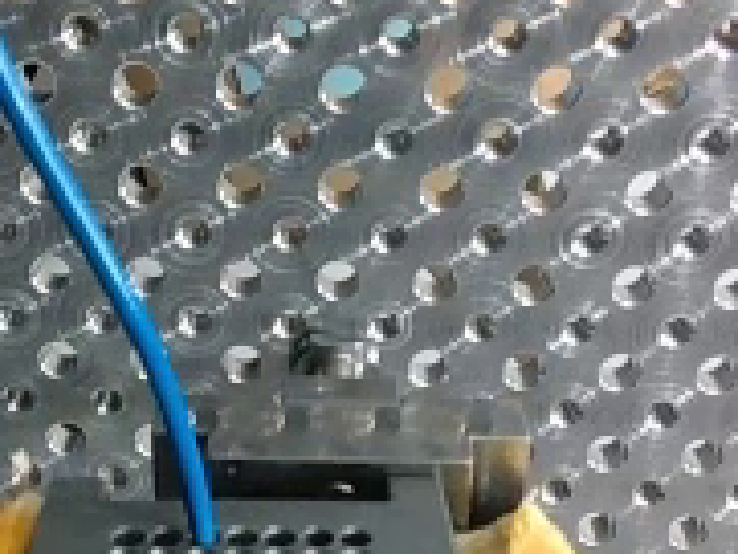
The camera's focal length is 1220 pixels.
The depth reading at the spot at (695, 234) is 25.5 centimeters.
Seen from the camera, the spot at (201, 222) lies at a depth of 25.1 centimeters.
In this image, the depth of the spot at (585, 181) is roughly 24.9 centimeters.
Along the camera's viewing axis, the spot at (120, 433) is 27.0 centimeters out.
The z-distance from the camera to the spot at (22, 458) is 27.2 centimeters.
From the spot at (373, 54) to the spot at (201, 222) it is 4.8 centimeters.
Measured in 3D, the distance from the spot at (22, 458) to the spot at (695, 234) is 15.3 centimeters.
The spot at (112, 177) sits 24.6 centimeters from the camera.
